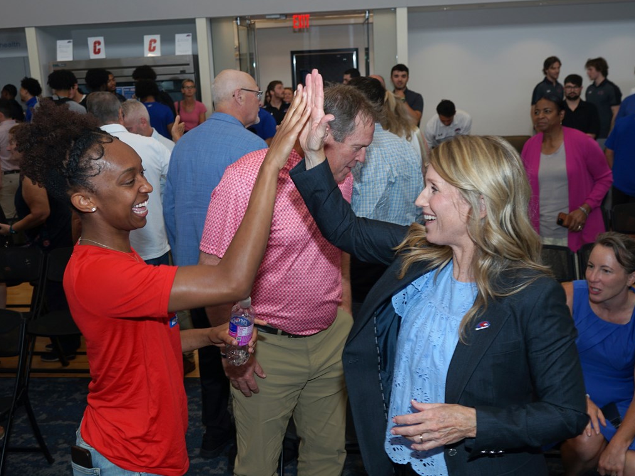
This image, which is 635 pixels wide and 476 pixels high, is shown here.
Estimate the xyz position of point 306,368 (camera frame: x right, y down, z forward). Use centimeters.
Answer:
(-4, 46, 226)

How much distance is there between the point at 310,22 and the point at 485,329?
8693 mm

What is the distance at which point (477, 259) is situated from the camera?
5.19 feet

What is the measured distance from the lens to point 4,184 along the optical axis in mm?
5613

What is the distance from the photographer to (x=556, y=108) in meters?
4.11

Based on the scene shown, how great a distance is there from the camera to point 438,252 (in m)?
1.71

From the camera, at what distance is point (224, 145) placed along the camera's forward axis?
3029 millimetres

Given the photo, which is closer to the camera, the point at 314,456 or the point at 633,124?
the point at 314,456

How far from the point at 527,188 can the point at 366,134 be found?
661mm

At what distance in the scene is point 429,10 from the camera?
964cm

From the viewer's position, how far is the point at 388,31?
29.5 feet

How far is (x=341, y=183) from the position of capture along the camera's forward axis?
2258mm

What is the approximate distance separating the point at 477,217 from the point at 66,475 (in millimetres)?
2548

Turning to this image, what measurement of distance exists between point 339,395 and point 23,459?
1913mm

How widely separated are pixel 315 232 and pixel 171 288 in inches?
32.0

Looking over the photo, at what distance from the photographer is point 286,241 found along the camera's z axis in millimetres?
2117

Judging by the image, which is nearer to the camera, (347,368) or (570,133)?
(347,368)

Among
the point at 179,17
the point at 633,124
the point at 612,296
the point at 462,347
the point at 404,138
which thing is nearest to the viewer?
the point at 462,347

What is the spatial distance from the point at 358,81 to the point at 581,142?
171 centimetres

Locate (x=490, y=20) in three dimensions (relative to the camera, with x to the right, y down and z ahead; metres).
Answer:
(2.70, -3.39, 9.95)

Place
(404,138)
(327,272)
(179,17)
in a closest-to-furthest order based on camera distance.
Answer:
(327,272) < (404,138) < (179,17)

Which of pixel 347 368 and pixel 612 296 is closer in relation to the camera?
pixel 347 368

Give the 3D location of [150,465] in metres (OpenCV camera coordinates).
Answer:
(-0.43, 0.58, 1.62)
